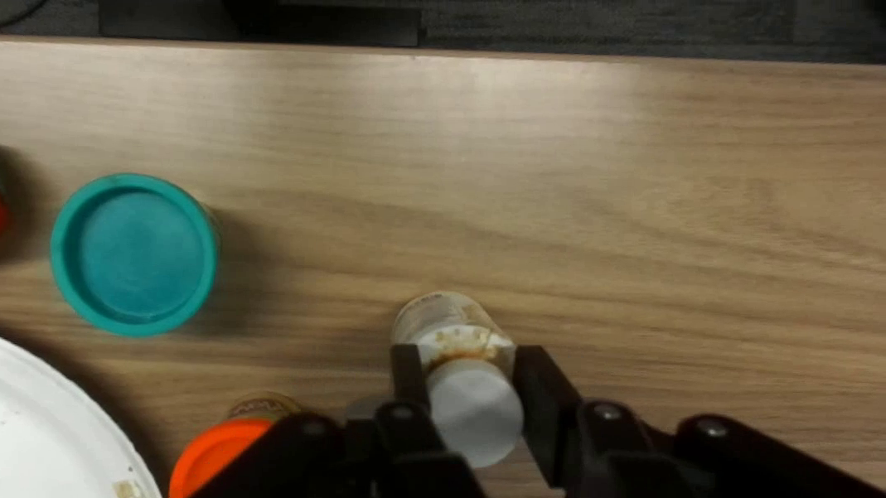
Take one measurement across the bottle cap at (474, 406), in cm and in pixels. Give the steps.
True span: about 2.9 cm
Edge pixels: (451, 361), (501, 459)
Span in the image = sqrt((501 - 451)^2 + (459 - 361)^2) = 110 px
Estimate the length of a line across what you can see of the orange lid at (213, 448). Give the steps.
True span: about 3.5 cm
Edge pixels: (169, 486), (250, 418)
Span in the image = sqrt((250 - 169)^2 + (486 - 418)^2) = 106 px
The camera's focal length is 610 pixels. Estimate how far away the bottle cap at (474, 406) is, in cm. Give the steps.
Depth = focal length * true span / span in the image = 610 * 2.9 / 110 = 16.1 cm
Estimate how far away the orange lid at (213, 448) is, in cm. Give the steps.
Depth = focal length * true span / span in the image = 610 * 3.5 / 106 = 20.1 cm
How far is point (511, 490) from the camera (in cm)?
26.5
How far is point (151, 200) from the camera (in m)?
0.190
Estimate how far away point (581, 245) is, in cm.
24.8
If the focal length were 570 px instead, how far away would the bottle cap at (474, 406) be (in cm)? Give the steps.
Depth = focal length * true span / span in the image = 570 * 2.9 / 110 = 15.0 cm
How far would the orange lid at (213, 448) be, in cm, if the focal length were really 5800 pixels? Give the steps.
Depth = focal length * true span / span in the image = 5800 * 3.5 / 106 = 191.5 cm
